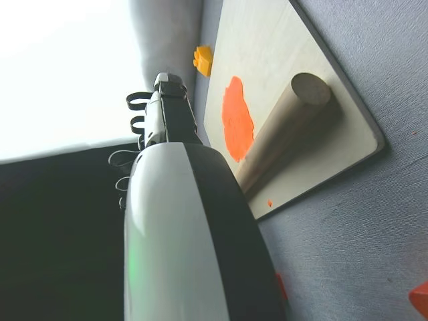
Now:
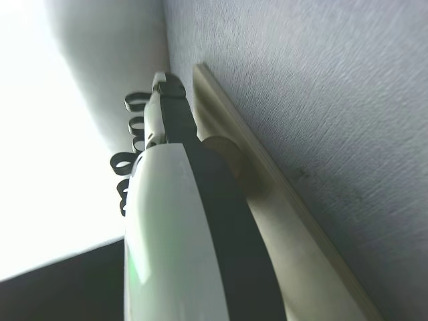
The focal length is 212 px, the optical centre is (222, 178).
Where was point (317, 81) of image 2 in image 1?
out of view
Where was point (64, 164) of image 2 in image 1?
[92, 37]
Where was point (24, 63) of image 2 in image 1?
out of view
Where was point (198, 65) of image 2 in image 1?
out of view
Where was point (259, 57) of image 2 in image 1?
out of view
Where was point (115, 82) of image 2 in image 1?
out of view
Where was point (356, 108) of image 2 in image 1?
out of view
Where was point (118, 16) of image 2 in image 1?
out of view
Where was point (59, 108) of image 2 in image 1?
out of view
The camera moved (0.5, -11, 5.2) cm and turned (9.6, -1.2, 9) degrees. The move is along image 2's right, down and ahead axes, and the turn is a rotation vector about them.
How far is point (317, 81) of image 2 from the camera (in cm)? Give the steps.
Match in image 1: out of view, so can't triangulate
Depth by eye ≈ 7.1 cm
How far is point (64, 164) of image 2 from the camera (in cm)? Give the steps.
Match in image 1: (92, 37)
Lens distortion: too large to triangulate
Depth by eye ≈ 29.9 cm
